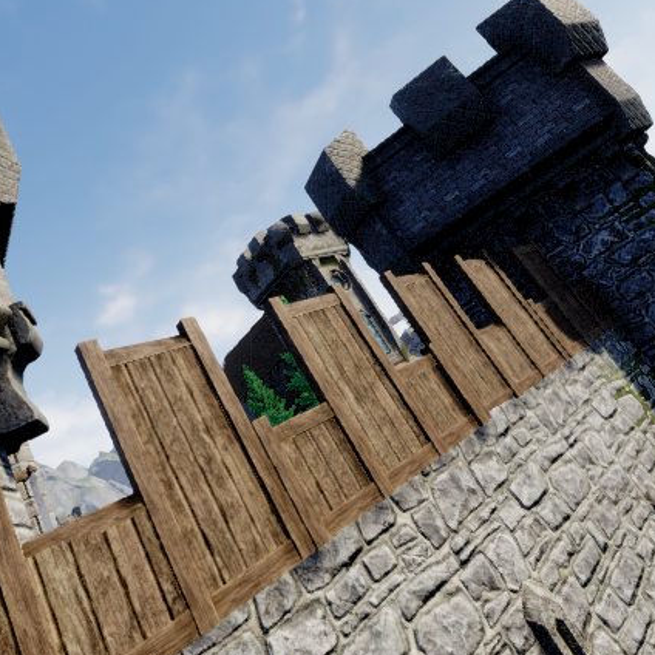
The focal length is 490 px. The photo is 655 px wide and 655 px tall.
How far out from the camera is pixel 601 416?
8026 millimetres

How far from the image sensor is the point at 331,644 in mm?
3726

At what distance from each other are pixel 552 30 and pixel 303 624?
1160cm

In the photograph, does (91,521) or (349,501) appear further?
(349,501)

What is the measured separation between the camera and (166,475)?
360 centimetres

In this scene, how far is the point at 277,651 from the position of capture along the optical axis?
347cm

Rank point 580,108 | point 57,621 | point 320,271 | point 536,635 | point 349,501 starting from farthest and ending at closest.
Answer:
point 320,271 > point 580,108 > point 536,635 > point 349,501 > point 57,621

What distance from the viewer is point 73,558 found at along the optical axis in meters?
2.99

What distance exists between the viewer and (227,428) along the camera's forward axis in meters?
4.10

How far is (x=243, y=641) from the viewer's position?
3.37m

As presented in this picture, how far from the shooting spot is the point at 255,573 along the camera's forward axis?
3.62 meters

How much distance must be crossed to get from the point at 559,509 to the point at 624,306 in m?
5.95

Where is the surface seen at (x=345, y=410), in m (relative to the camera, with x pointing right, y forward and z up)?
(0.14, 4.94, -0.80)

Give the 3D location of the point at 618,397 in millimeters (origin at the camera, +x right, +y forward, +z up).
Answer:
(4626, 8702, -1105)

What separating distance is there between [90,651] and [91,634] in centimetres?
8

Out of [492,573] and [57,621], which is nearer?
[57,621]

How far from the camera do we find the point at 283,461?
13.7ft

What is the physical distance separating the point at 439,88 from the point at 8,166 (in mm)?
8816

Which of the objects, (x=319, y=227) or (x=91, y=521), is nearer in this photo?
(x=91, y=521)

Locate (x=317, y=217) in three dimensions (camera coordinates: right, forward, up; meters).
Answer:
(-1.03, 40.54, 9.18)

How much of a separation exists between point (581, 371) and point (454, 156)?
5.38m

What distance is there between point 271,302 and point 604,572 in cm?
477

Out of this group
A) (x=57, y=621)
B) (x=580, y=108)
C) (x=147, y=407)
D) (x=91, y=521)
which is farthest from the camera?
(x=580, y=108)
